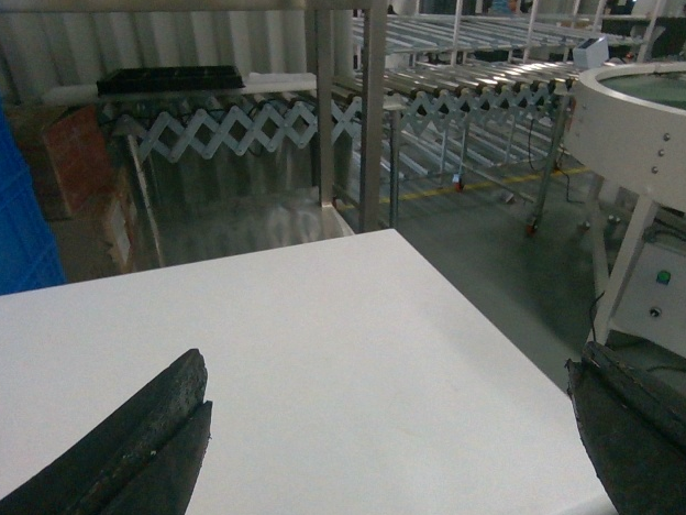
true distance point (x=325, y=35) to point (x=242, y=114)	404 mm
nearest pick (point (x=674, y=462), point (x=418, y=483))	point (x=674, y=462)
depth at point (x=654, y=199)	1230 mm
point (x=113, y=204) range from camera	1092 mm
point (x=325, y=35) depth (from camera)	1237 mm
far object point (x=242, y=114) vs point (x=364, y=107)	point (x=242, y=114)
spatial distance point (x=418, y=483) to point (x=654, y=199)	1252 mm
